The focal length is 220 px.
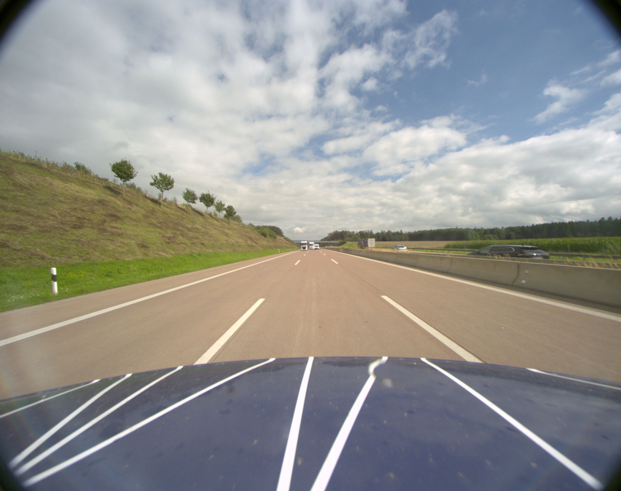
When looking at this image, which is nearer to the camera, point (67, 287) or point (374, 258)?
point (67, 287)

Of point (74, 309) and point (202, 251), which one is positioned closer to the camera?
point (74, 309)

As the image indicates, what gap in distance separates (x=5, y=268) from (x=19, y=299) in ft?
11.9

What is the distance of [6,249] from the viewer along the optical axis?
34.5 feet

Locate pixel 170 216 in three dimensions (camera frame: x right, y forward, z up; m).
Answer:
(-21.39, 33.13, 4.76)

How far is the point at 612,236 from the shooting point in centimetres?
3403

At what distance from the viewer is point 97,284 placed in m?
10.8

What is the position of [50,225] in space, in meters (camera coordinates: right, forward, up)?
(-16.83, 14.03, 1.46)

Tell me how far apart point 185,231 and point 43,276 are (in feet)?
69.2

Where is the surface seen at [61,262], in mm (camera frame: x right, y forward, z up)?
(-13681, 11907, -820)

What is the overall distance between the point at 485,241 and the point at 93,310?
6930 cm

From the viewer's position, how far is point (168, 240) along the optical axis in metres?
23.7

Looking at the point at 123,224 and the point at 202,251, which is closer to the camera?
the point at 123,224

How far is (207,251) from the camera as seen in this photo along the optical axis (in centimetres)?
2845

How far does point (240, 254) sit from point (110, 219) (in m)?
18.1

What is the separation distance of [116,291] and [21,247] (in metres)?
7.29

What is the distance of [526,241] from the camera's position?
43.8 meters

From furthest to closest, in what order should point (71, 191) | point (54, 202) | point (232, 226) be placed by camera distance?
point (232, 226)
point (71, 191)
point (54, 202)

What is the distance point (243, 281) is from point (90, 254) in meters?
11.1

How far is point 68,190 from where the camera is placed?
20582 millimetres

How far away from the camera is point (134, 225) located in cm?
2226

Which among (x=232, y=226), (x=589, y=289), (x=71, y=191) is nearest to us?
(x=589, y=289)

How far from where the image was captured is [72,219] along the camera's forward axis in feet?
53.6
